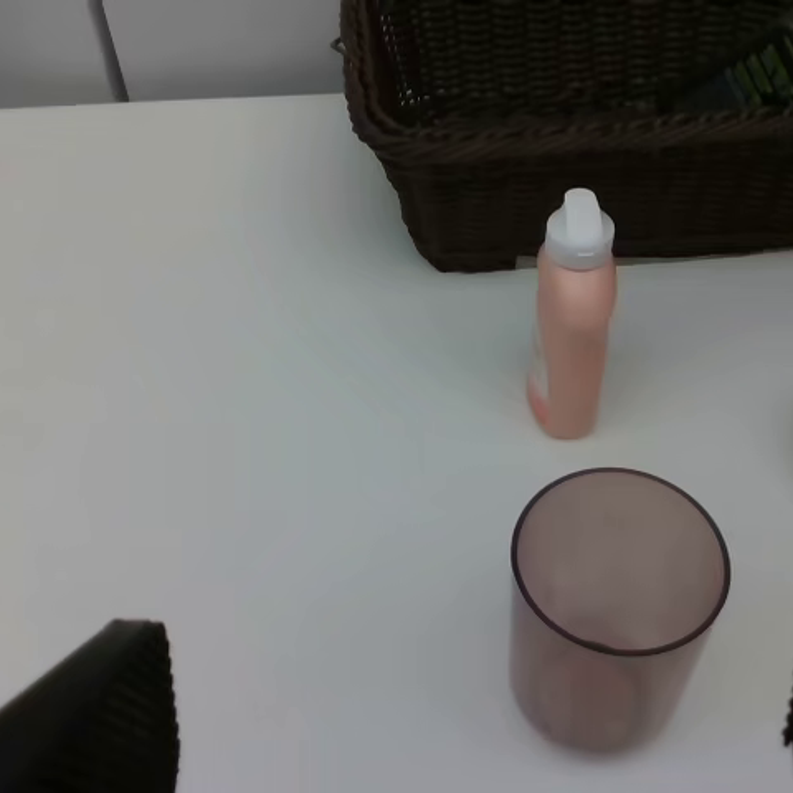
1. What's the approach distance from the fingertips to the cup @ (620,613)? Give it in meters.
Roughly 0.223 meters.
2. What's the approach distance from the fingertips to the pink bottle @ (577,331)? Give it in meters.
Roughly 0.295 meters.
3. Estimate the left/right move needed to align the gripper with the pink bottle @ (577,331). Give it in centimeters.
Right 5.0 centimeters.
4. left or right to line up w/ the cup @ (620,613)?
Right.
